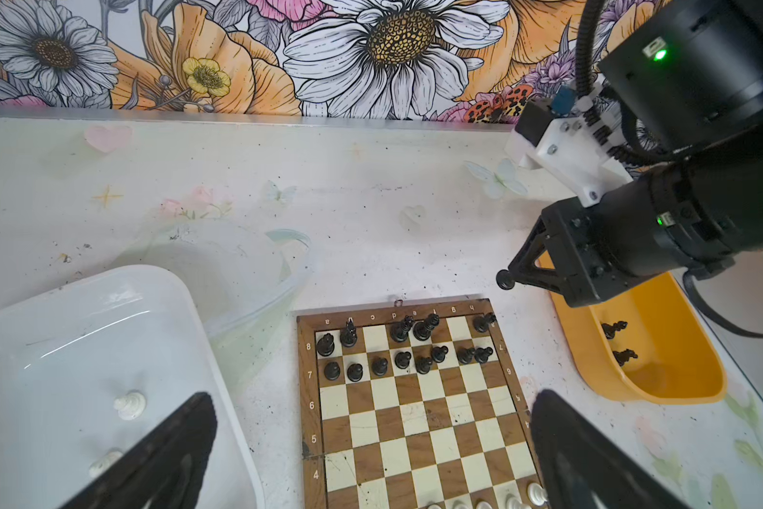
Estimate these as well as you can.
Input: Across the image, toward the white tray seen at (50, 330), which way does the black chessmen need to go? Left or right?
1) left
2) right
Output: 1
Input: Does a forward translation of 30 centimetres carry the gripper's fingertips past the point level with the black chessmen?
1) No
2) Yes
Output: 2
